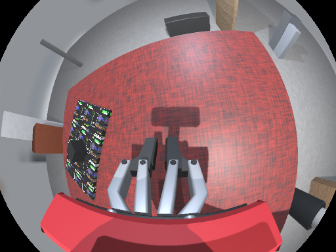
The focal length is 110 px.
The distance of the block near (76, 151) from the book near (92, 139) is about 5 centimetres.
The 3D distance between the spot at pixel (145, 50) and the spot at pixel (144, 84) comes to 9 centimetres.
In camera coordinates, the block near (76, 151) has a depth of 17 centimetres.
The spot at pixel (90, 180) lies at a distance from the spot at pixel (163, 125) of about 21 centimetres.
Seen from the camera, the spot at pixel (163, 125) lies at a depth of 17 centimetres.
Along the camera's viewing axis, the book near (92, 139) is 20 centimetres out.
